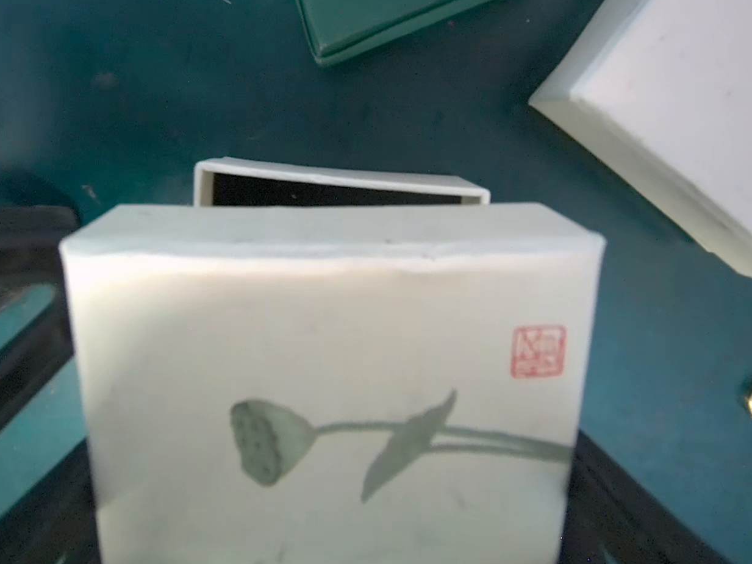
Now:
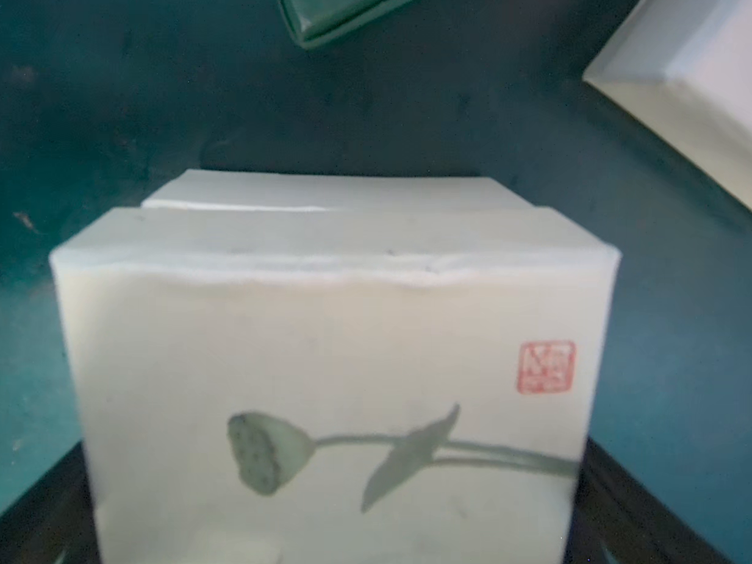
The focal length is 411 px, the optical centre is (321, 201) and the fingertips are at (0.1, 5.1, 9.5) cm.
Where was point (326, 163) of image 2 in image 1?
[331, 159]
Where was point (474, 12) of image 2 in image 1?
[447, 51]
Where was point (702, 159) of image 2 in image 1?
[621, 170]
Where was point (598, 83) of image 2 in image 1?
[538, 106]
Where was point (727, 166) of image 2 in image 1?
[638, 174]
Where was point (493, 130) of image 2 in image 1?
[461, 140]
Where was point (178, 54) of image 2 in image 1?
[224, 70]
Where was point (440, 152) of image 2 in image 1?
[420, 155]
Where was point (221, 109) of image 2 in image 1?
[252, 112]
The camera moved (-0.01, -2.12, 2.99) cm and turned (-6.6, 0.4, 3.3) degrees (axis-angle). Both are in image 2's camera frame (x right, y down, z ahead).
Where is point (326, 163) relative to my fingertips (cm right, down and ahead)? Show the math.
Same point in image 1: (331, 159)
Lens distortion: small
Without the rotation = (331, 159) rotated by (6.6, -0.4, -3.3) degrees = (324, 110)
Disparity in y = 110 - 163 = -53 px
Pixels from centre = 110 - 201 = -91 px
Depth = (focal length × move down - pixels from centre × move ahead) / disparity = (411 × (-2.12) - (-91) × 2.99) / (-53) = (-871.32 - (-272.09)) / (-53) = -599.23 / (-53) = 11.3 cm
Right of the camera = (x - centre x) × depth / focal length = (326 - 321) × 11.3 / 411 = 0.1 cm
Down from the camera = (y - centre y) × depth / focal length = (163 - 201) × 11.3 / 411 = -1.0 cm
From the fingertips = (right, down, depth) - fingertips = (0.1, -1.0, 11.3) - (0.1, 5.1, 9.5) = (0.0, -6.1, 1.8) cm
Would the fingertips close on that exact spot? no
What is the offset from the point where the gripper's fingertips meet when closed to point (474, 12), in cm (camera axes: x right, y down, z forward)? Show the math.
Same point in image 1: (447, 51)
Lens distortion: small
Without the rotation = (447, 51) rotated by (6.6, -0.4, -3.3) degrees = (440, -12)
Disparity in x = 440 - 474 = -34 px
Pixels from centre = 440 - 321 = 119 px
Depth = (focal length × move right - pixels from centre × move ahead) / disparity = (411 × (-0.01) - 119 × 2.99) / (-34) = (-4.11 - 355.81) / (-34) = -359.92 / (-34) = 10.6 cm
Right of the camera ≈ 3.9 cm
Down from the camera ≈ -4.6 cm
From the fingertips = (right, down, depth) - fingertips = (3.9, -4.6, 10.6) - (0.1, 5.1, 9.5) = (3.8, -9.7, 1.1) cm
Would the fingertips close on that exact spot? no
